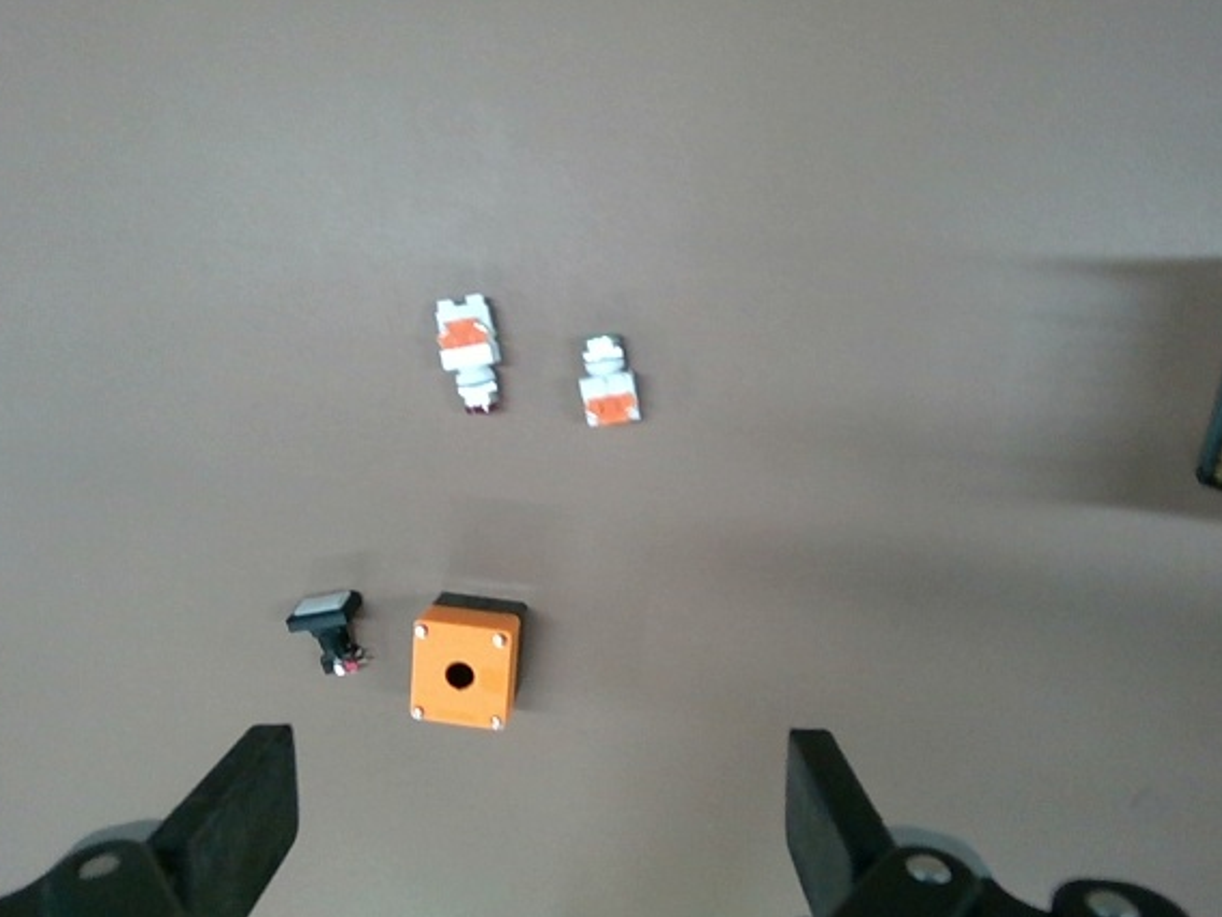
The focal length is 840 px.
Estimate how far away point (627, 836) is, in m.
0.683
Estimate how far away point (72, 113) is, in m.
0.621
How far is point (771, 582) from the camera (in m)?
0.633
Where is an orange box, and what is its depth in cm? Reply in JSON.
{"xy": [465, 655], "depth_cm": 60.1}
